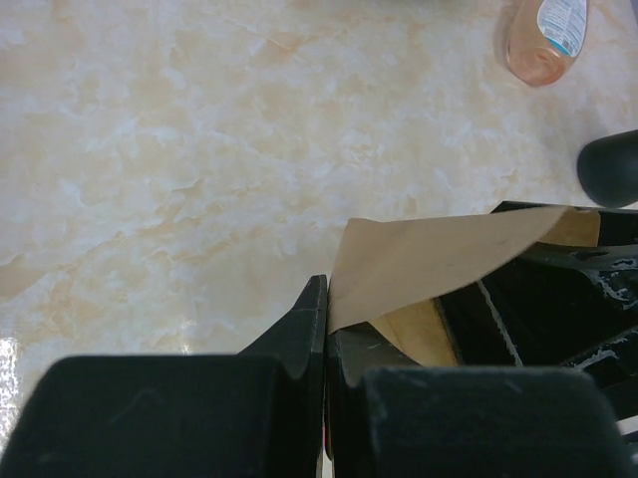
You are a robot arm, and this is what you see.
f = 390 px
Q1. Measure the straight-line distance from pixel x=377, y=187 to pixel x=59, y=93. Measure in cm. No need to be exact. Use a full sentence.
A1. The direct distance between pixel x=377, y=187 and pixel x=59, y=93 works out to 29 cm.

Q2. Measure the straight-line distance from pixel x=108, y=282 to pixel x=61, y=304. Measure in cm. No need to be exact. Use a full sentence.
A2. The direct distance between pixel x=108, y=282 and pixel x=61, y=304 works out to 4 cm.

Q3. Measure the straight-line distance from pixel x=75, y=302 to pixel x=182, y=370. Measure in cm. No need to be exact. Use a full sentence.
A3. The direct distance between pixel x=75, y=302 and pixel x=182, y=370 works out to 33 cm.

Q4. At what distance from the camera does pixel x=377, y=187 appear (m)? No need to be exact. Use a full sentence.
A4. In this image, the depth of pixel x=377, y=187 is roughly 0.39 m.

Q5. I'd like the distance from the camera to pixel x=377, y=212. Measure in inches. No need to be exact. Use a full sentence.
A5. The distance between the lens and pixel x=377, y=212 is 15 in.

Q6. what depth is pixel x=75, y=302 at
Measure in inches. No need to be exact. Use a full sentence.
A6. Pixel x=75, y=302 is at a depth of 12 in.

